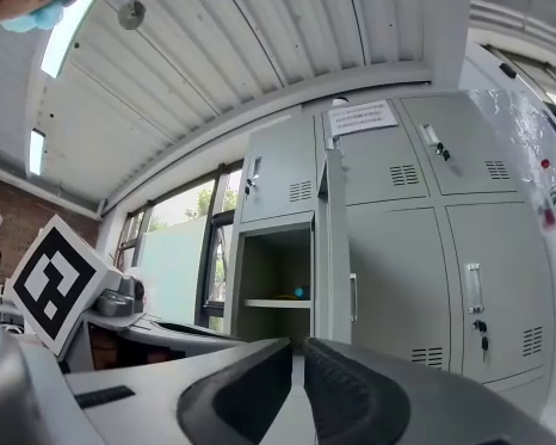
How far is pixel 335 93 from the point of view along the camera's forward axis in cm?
131.8

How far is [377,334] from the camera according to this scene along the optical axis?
0.295m

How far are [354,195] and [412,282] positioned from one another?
0.254m

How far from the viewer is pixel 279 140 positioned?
2.190 ft

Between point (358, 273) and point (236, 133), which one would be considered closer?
point (358, 273)

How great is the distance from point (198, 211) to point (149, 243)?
1.062 m

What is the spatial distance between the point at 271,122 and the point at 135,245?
267.3cm

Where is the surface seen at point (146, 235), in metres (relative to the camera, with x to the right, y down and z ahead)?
(-2.019, 0.144, 2.464)

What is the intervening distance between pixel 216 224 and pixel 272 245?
3.773 ft

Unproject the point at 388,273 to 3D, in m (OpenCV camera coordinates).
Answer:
(0.238, 0.106, 0.336)

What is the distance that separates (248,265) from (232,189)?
1463mm

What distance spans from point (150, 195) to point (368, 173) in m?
3.090

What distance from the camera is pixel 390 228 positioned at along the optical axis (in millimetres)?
372

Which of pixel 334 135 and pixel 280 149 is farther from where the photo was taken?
pixel 280 149

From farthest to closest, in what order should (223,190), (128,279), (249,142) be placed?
(223,190) → (249,142) → (128,279)

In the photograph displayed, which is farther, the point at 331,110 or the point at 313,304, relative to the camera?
the point at 331,110

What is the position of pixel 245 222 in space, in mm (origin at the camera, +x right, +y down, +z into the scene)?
(-106, -1, 581)

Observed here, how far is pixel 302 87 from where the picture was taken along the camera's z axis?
53.72 inches

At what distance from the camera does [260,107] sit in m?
1.499

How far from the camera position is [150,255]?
86.61 inches

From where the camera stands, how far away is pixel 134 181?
2.391 m

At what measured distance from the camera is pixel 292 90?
1.402 m

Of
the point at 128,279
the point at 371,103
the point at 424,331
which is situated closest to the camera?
the point at 128,279
